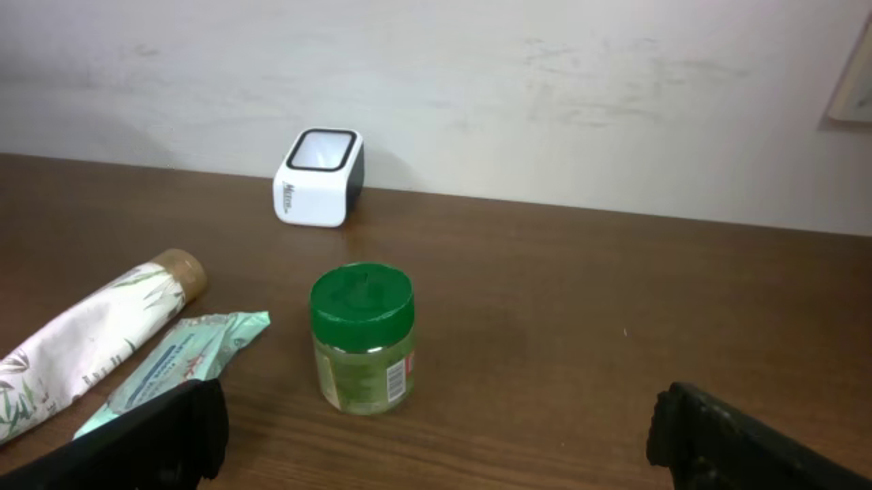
<question>If the jar switched sides relative to the gripper, would it end up on the camera's right?
a) yes
b) no</question>
<answer>a) yes</answer>
<question>Which direction should the jar be nudged, left or right, to bring it sideways toward the packet at (195, 351) in the picture?
a) left
b) right</question>
<answer>a) left</answer>
